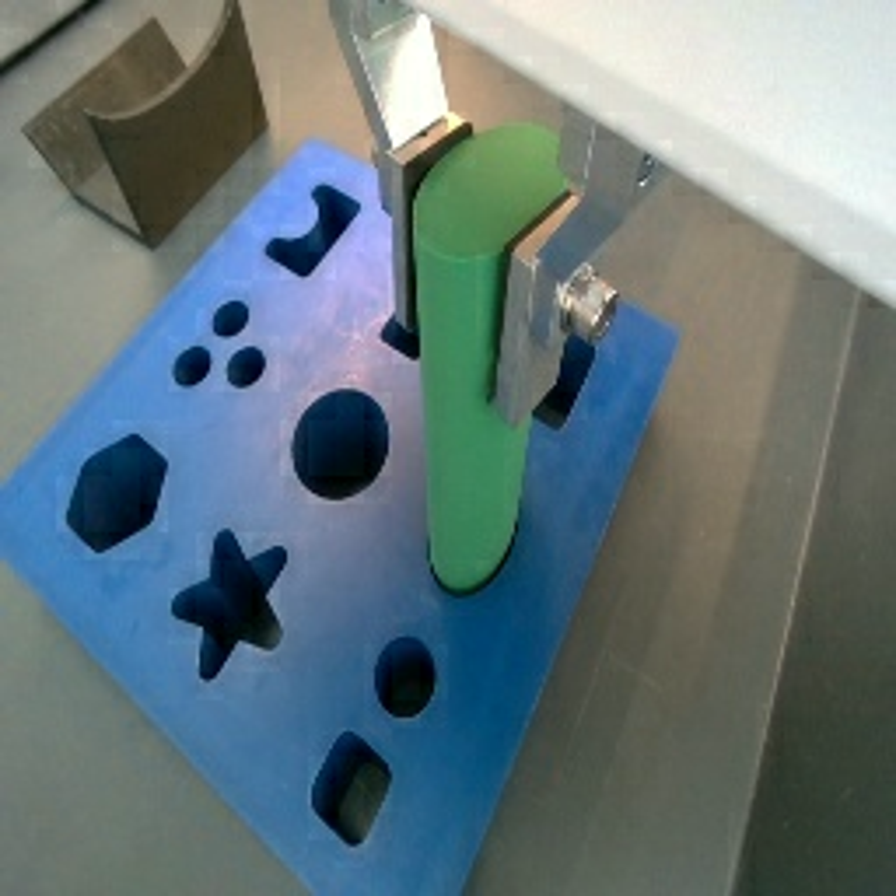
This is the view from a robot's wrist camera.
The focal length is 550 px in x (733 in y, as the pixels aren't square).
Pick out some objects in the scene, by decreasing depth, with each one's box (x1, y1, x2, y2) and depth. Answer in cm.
- brown curved block: [24, 0, 266, 245]; 33.3 cm
- blue shape sorting board: [0, 144, 676, 896]; 19.2 cm

